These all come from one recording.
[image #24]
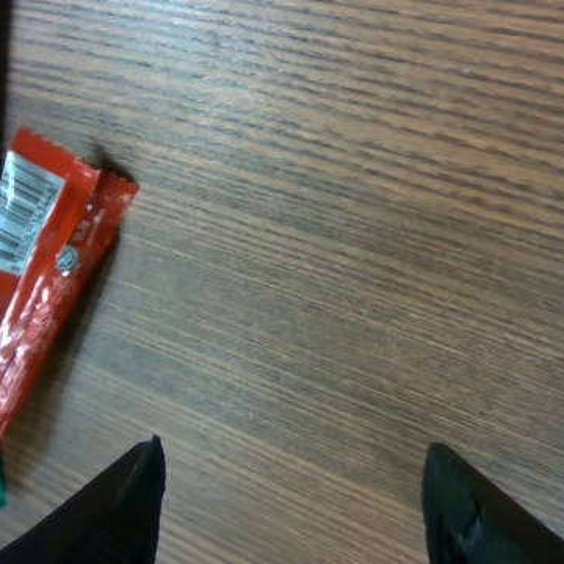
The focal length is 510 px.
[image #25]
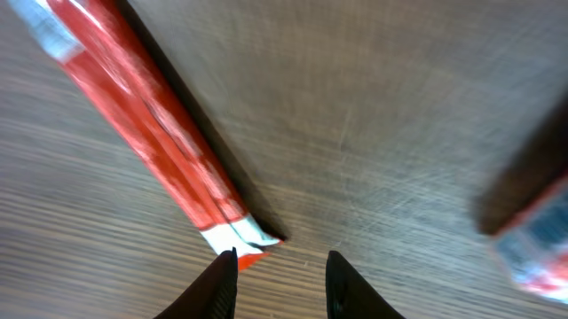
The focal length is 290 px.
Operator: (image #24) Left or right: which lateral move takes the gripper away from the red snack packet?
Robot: right
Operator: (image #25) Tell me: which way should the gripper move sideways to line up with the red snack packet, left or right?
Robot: left
